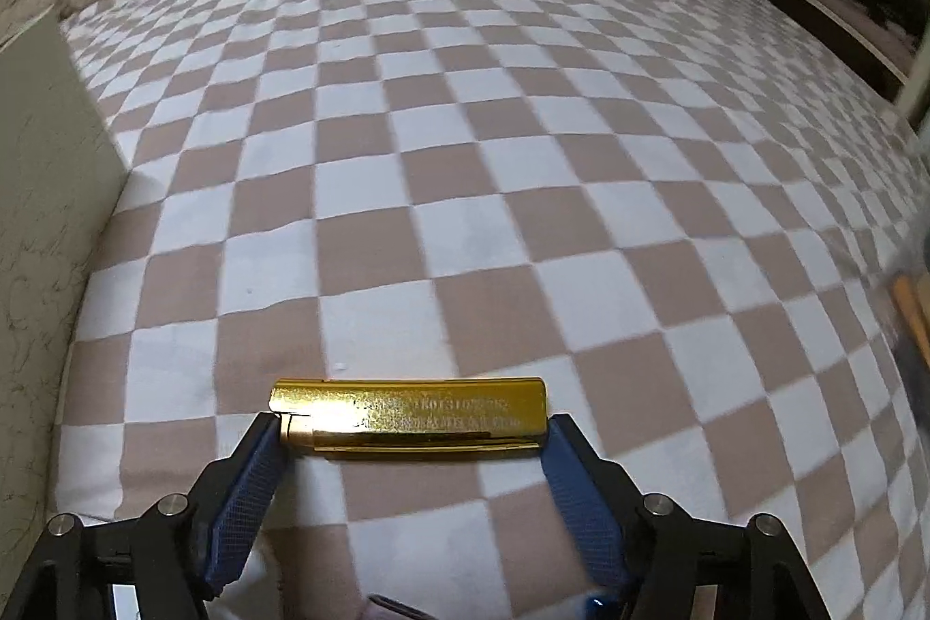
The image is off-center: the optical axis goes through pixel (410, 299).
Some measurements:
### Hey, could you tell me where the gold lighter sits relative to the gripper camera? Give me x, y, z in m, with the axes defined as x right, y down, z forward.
(-0.002, 0.030, 0.118)

